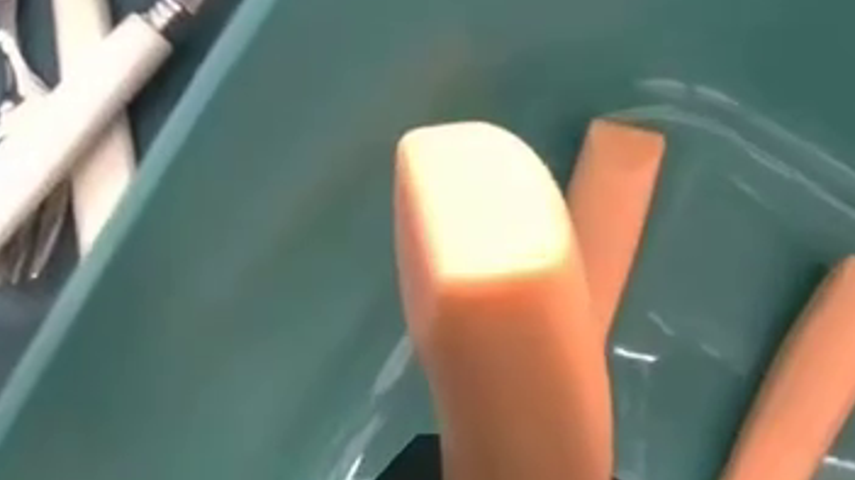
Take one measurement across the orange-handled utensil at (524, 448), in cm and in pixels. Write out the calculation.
Physical size: about 1.5 cm
Edge pixels: (442, 457), (612, 440)
Size in pixels = sqrt((612 - 442)^2 + (457 - 440)^2) = 171 px
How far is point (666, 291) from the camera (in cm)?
18.9
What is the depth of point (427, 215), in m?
0.062
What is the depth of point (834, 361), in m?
0.179
